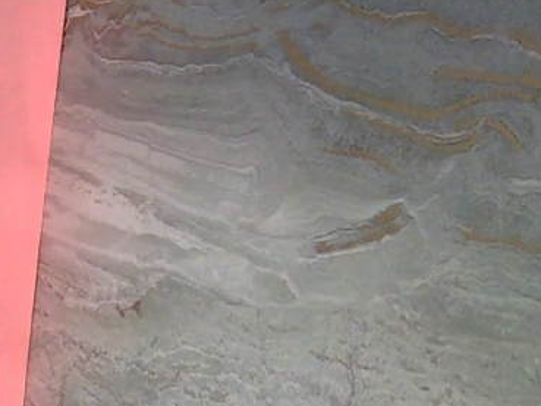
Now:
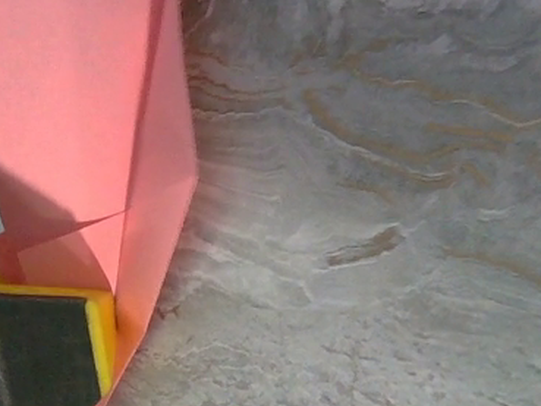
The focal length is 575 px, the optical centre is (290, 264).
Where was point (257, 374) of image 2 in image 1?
[234, 384]
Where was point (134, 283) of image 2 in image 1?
moved
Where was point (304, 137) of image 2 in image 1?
[281, 91]
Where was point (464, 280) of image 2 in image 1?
[490, 272]
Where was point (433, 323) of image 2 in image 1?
[450, 325]
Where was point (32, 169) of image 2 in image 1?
moved
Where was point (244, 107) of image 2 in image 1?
[206, 57]
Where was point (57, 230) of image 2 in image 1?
moved
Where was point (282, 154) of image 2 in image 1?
[255, 115]
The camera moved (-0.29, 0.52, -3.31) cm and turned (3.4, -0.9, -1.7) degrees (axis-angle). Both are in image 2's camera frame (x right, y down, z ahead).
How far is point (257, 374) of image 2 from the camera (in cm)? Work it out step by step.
Match in image 1: (234, 384)
Lens distortion: small
Corrected for the turn = (234, 384) rotated by (-3.4, 0.9, 1.7) degrees = (238, 418)
Shift in y = 418 - 374 = 44 px
Pixels from centre = 418 - 264 = 154 px
Depth = (focal length × move down - pixels from centre × move ahead) / shift = (575 × 0.52 - 154 × (-3.31)) / 44 = (299 - (-509.74)) / 44 = 808.74 / 44 = 18.4 cm
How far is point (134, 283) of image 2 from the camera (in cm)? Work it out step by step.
Match in image 1: it moved, so can't triangulate
Depth by eye ≈ 19.4 cm
